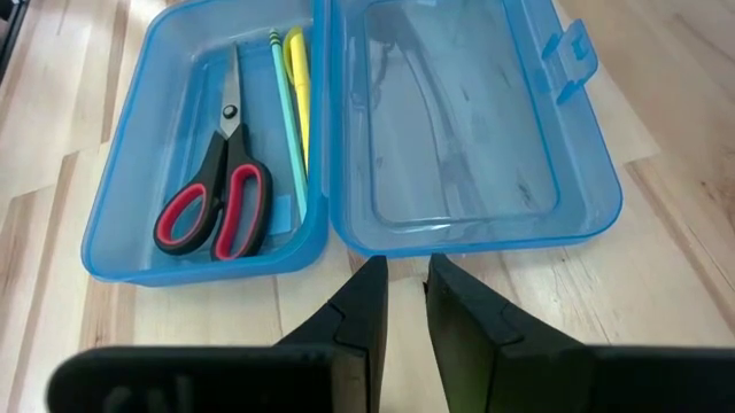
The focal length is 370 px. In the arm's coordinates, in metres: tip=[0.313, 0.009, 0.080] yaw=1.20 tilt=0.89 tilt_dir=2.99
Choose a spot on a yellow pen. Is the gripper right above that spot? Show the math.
Yellow pen: at (294, 45)
Spot straight below the gripper: (434, 328)
Gap right in the picture ≈ -0.081 m
Gap up in the picture ≈ 0.197 m
Picture right, in the arm's axes = (cos(yaw), sin(yaw)) = (cos(1.20), sin(1.20)) = (0.362, 0.932)
Picture up, in the arm's axes = (-sin(yaw), cos(yaw)) = (-0.932, 0.362)
Move = gap right * picture right + gap up * picture up = -0.081 * (0.362, 0.932) + 0.197 * (-0.932, 0.362) = (-0.213, -0.004) m
Goal = tip + move = (0.313, 0.009) + (-0.213, -0.004) = (0.100, 0.005) m
Length of the move = sqrt((-0.213)^2 + (-0.004)^2) = 0.213 m
Lined up (within 0.02 m)? 0.213 >= 0.02, so no
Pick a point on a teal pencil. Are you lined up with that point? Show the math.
Teal pencil: at (287, 107)
Spot straight below the gripper: (434, 328)
Gap right in the picture ≈ -0.084 m
Gap up in the picture ≈ 0.144 m
Picture right, in the arm's axes = (cos(yaw), sin(yaw)) = (cos(1.20), sin(1.20)) = (0.362, 0.932)
Picture up, in the arm's axes = (-sin(yaw), cos(yaw)) = (-0.932, 0.362)
Move = gap right * picture right + gap up * picture up = -0.084 * (0.362, 0.932) + 0.144 * (-0.932, 0.362) = (-0.165, -0.026) m
Goal = tip + move = (0.313, 0.009) + (-0.165, -0.026) = (0.148, -0.017) m
Length of the move = sqrt((-0.165)^2 + (-0.026)^2) = 0.167 m
Lined up (within 0.02 m)? 0.167 >= 0.02, so no
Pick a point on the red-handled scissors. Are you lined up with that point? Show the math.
Red-handled scissors: at (231, 166)
Spot straight below the gripper: (434, 328)
Gap right in the picture ≈ -0.118 m
Gap up in the picture ≈ 0.101 m
Picture right, in the arm's axes = (cos(yaw), sin(yaw)) = (cos(1.20), sin(1.20)) = (0.362, 0.932)
Picture up, in the arm's axes = (-sin(yaw), cos(yaw)) = (-0.932, 0.362)
Move = gap right * picture right + gap up * picture up = -0.118 * (0.362, 0.932) + 0.101 * (-0.932, 0.362) = (-0.137, -0.073) m
Goal = tip + move = (0.313, 0.009) + (-0.137, -0.073) = (0.176, -0.064) m
Length of the move = sqrt((-0.137)^2 + (-0.073)^2) = 0.155 m
Lined up (within 0.02 m)? 0.155 >= 0.02, so no
